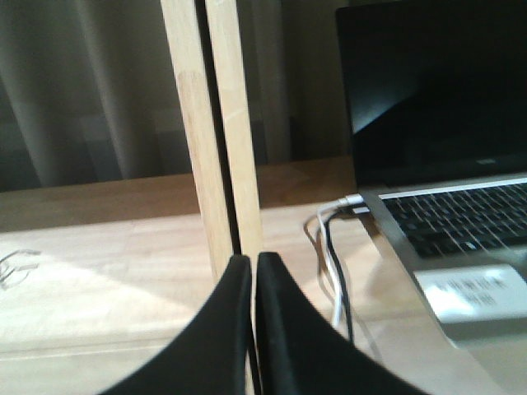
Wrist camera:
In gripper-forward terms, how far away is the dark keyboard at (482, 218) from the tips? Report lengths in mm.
about 257 mm
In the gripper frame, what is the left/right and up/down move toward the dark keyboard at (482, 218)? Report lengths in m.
0.227 m to the right, then 0.110 m down
